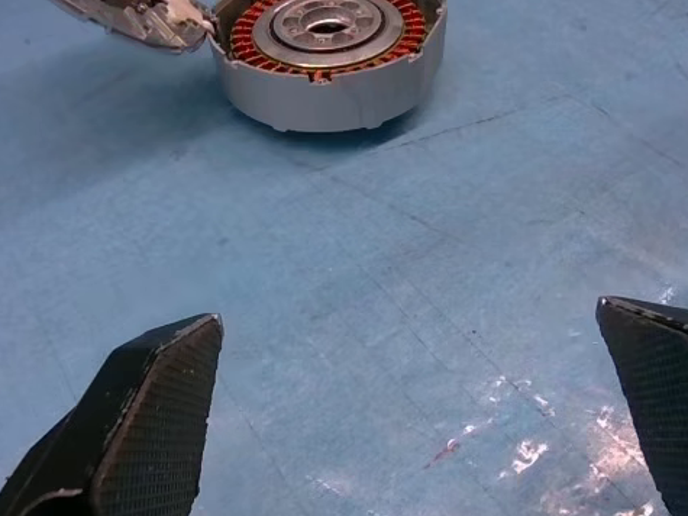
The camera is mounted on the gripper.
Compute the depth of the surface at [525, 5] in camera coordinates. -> Looks like 29.8 centimetres.
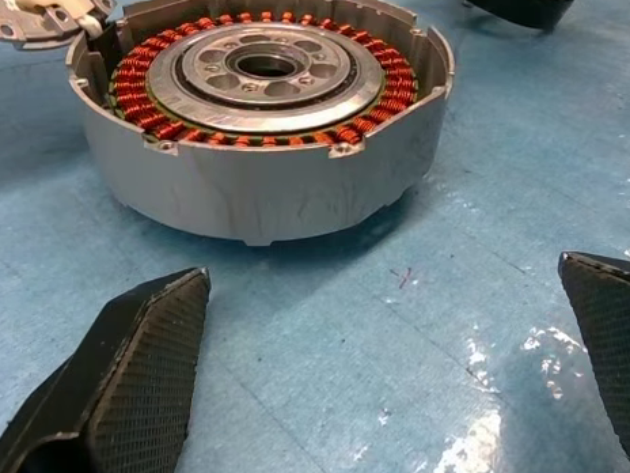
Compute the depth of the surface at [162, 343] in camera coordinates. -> Looks like 8.5 centimetres.
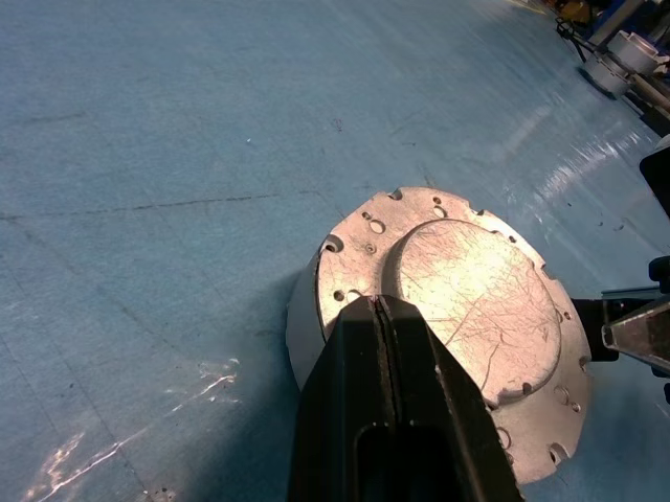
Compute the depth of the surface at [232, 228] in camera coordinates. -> Looks like 15.8 centimetres.
